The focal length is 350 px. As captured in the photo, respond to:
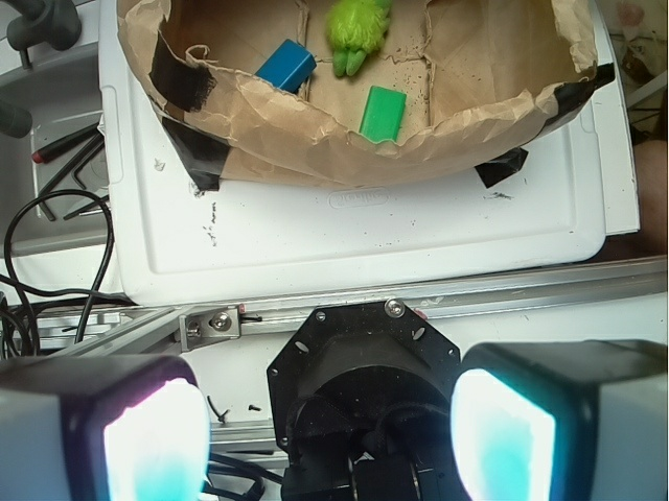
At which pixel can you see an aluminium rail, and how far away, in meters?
(501, 297), 0.271 meters

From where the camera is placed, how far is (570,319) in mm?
276

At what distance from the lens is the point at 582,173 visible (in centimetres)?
26.4

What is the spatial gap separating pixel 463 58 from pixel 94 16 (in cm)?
31.2

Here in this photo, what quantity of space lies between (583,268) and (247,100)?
0.925 ft

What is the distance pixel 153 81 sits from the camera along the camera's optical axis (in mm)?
158

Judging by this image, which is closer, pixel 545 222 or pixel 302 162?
pixel 302 162

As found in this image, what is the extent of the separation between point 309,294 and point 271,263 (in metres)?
0.039

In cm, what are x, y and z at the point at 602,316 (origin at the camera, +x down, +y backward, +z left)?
(5.2, -27.5, -24.2)

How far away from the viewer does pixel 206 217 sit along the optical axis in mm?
272

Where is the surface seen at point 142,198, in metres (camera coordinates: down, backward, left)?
(-0.045, -0.271, 0.140)

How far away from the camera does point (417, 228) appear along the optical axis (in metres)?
0.270

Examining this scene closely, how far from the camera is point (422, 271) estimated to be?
26.9 centimetres

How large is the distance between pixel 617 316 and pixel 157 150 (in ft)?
1.341

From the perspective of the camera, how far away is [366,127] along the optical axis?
0.843 ft

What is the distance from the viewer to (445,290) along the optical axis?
0.271 metres

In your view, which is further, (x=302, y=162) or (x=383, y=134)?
(x=383, y=134)
